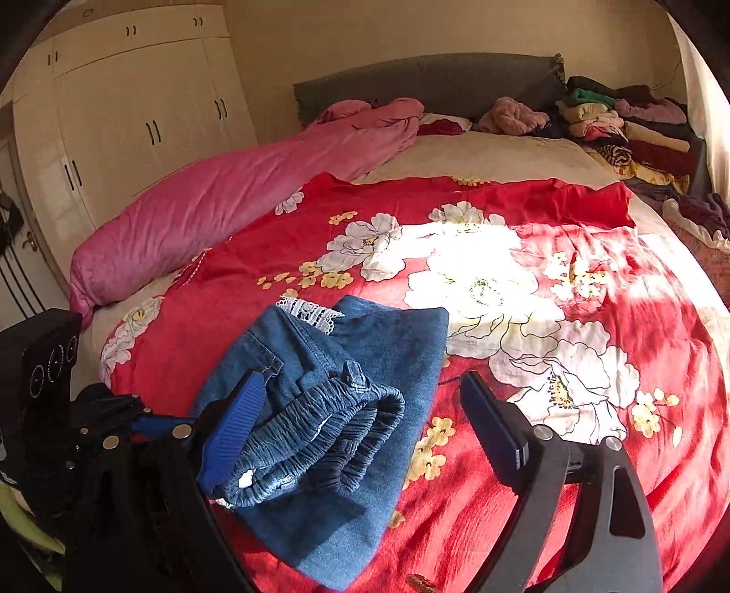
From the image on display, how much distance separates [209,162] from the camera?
22.88 inches

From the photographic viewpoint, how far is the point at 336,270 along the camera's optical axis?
1.216ft

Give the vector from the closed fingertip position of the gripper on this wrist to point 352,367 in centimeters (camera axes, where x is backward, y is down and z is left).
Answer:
(-5.7, 0.9, 0.8)

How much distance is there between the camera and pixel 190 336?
13.15 inches

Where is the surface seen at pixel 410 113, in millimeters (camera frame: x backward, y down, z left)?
(-1379, -1109, -289)

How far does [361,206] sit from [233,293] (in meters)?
0.268

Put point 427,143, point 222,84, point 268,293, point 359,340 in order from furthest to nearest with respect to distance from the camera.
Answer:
1. point 222,84
2. point 427,143
3. point 268,293
4. point 359,340

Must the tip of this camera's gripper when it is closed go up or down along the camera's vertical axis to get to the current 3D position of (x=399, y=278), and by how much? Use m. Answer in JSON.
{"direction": "up", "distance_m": 0.061}

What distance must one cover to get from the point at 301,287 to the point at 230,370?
0.162 m

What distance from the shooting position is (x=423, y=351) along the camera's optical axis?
216 millimetres

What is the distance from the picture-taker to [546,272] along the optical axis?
0.293 meters

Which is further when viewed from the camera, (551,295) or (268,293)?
(268,293)

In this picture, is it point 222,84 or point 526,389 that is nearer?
point 526,389

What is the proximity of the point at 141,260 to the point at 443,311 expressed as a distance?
2.063 feet

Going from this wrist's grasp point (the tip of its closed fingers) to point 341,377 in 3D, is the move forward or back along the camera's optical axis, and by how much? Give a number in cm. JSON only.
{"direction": "forward", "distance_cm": 5.4}

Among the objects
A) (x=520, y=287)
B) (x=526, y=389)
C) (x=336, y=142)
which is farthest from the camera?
(x=336, y=142)

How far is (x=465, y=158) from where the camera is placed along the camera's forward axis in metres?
0.849

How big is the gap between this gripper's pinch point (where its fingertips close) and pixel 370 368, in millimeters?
91

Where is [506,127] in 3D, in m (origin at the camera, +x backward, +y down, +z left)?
(-1.221, -0.987, -0.827)

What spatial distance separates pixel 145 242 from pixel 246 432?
24.12 inches

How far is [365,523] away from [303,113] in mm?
2593

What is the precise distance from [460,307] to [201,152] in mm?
2708

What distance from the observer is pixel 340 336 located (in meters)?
0.247

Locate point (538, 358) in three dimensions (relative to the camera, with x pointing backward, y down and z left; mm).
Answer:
(-198, 49, -148)

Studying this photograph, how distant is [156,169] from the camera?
5.396 ft

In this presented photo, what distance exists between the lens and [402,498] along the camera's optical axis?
153 millimetres

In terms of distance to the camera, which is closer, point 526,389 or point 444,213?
point 526,389
